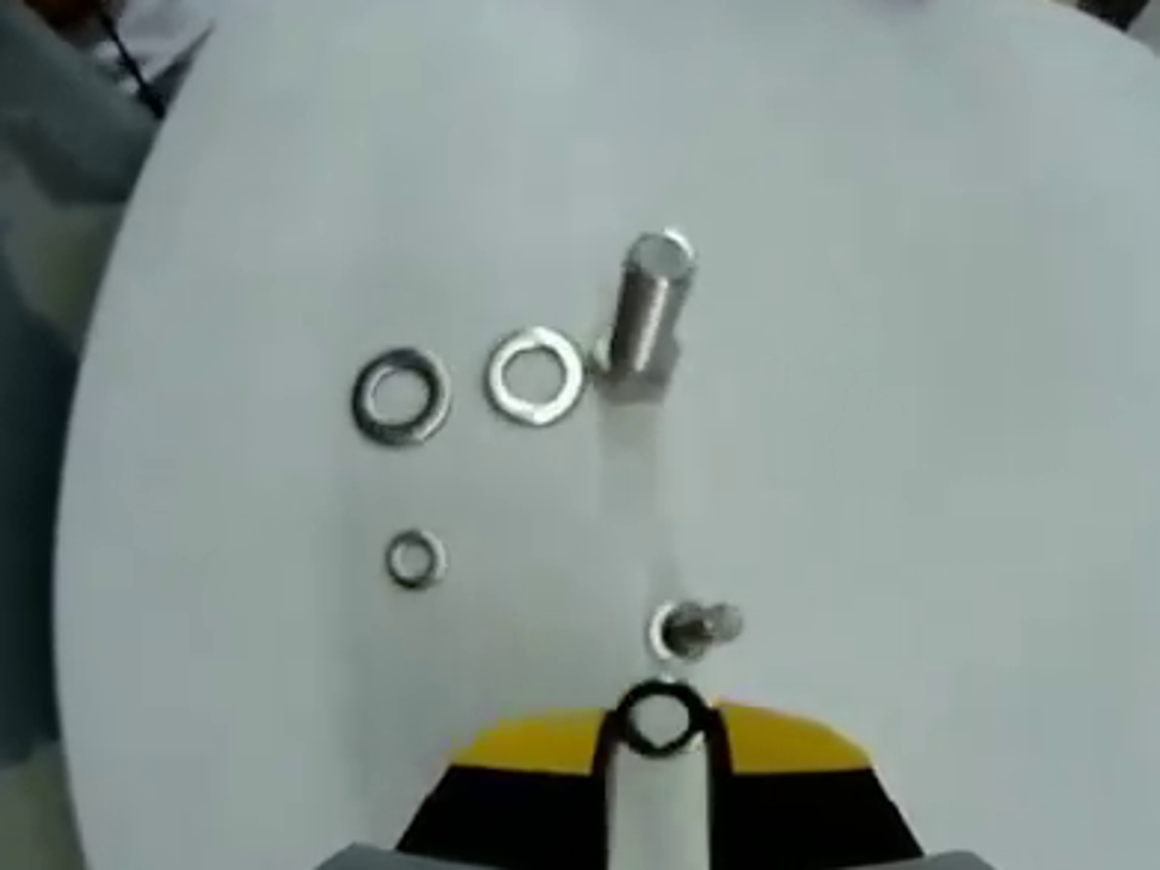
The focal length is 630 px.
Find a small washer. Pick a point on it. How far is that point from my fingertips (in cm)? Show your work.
Where the fingertips would meet: pixel (657, 720), depth ≈ 12.5 cm
Small washer: pixel (535, 414), depth ≈ 21.1 cm
Forward = object depth − fingertip depth = 21.1 − 12.5 = 8.6 cm
Right of the fingertips ≈ -3.9 cm
Down from the fingertips ≈ -6.8 cm
Total distance = √(forward² + right² + down²) = √(8.6² + (-3.9)² + (-6.8)²) = 11.6 cm
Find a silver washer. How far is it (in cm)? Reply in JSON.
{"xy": [416, 553], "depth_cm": 19.1}
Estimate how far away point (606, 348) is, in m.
0.214
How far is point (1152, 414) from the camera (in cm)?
25.7
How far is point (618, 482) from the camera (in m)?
0.208
